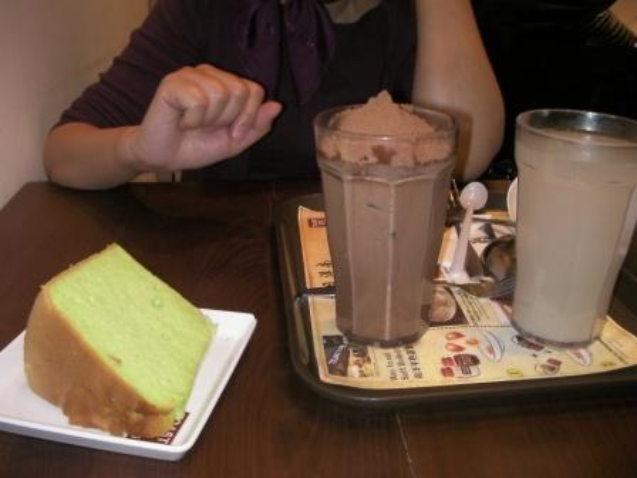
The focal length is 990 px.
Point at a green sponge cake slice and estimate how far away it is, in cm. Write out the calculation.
Pixel: (114, 346)
Endpoints: (46, 285), (184, 407)
Size in the image = √((184 - 46)² + (407 - 285)²) = 184 px
Physical size ≈ 10.7 cm
Distance = focal length × physical size / size in the image = 990 × 10.7 / 184 = 57.6 cm
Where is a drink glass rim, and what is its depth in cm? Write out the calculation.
Pixel: (380, 137)
Endpoints: (314, 123), (457, 125)
Size in the image = √((457 - 314)² + (125 - 123)²) = 143 px
Physical size ≈ 8.8 cm
Distance = focal length × physical size / size in the image = 990 × 8.8 / 143 = 60.9 cm
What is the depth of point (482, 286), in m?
0.685
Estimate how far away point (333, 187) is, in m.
0.620
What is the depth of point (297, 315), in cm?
65.6
